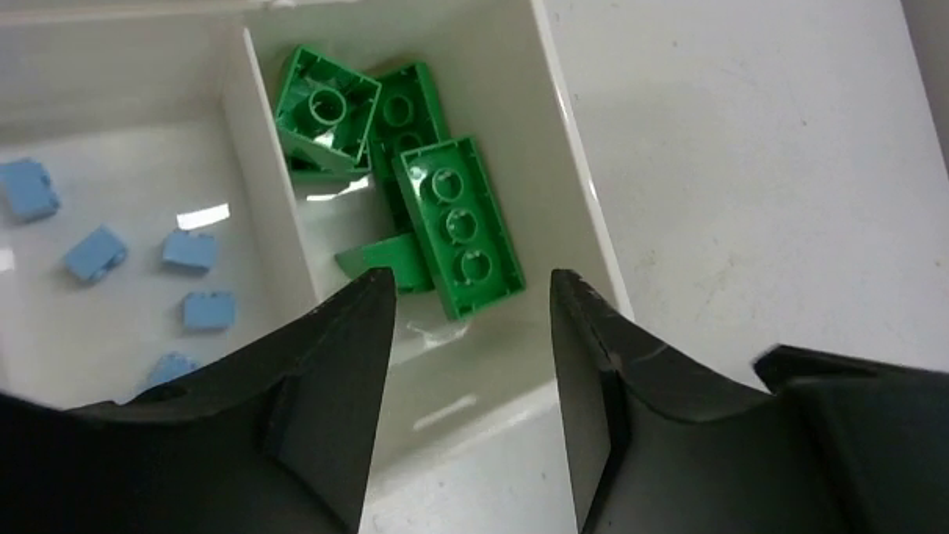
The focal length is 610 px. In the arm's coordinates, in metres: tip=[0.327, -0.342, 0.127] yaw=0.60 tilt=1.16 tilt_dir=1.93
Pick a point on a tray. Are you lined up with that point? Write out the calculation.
Tray: at (533, 5)
Going straight down, the gripper lands at: (354, 309)
Gap right in the picture ~ 0.030 m
Gap up in the picture ~ 0.093 m
Picture right, in the arm's axes = (cos(yaw), sin(yaw)) = (cos(0.60), sin(0.60)) = (0.825, 0.565)
Picture up, in the arm's axes = (-sin(yaw), cos(yaw)) = (-0.565, 0.825)
Move = gap right * picture right + gap up * picture up = 0.030 * (0.825, 0.565) + 0.093 * (-0.565, 0.825) = (-0.028, 0.094) m
New position = tip + move = (0.327, -0.342) + (-0.028, 0.094) = (0.299, -0.248) m
Length of the move = sqrt((-0.028)**2 + 0.094**2) = 0.098 m
Lined up (within 0.02 m)? 0.098 >= 0.02, so no
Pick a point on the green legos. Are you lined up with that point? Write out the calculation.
Green legos: at (456, 224)
Going straight down, the gripper lands at: (354, 309)
Gap right in the picture ~ 0.028 m
Gap up in the picture ~ 0.030 m
Picture right, in the arm's axes = (cos(yaw), sin(yaw)) = (cos(0.60), sin(0.60)) = (0.825, 0.565)
Picture up, in the arm's axes = (-sin(yaw), cos(yaw)) = (-0.565, 0.825)
Move = gap right * picture right + gap up * picture up = 0.028 * (0.825, 0.565) + 0.030 * (-0.565, 0.825) = (0.006, 0.041) m
New position = tip + move = (0.327, -0.342) + (0.006, 0.041) = (0.333, -0.301) m
Length of the move = sqrt(0.006**2 + 0.041**2) = 0.041 m
Lined up (within 0.02 m)? 0.041 >= 0.02, so no
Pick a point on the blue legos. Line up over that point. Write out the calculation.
Blue legos: at (94, 251)
Going straight down, the gripper lands at: (354, 309)
Gap right in the picture ~ -0.089 m
Gap up in the picture ~ 0.015 m
Picture right, in the arm's axes = (cos(yaw), sin(yaw)) = (cos(0.60), sin(0.60)) = (0.825, 0.565)
Picture up, in the arm's axes = (-sin(yaw), cos(yaw)) = (-0.565, 0.825)
Move = gap right * picture right + gap up * picture up = -0.089 * (0.825, 0.565) + 0.015 * (-0.565, 0.825) = (-0.082, -0.038) m
New position = tip + move = (0.327, -0.342) + (-0.082, -0.038) = (0.245, -0.380) m
Length of the move = sqrt((-0.082)**2 + (-0.038)**2) = 0.090 m
Lined up already (within 0.02 m)? 0.090 >= 0.02, so no
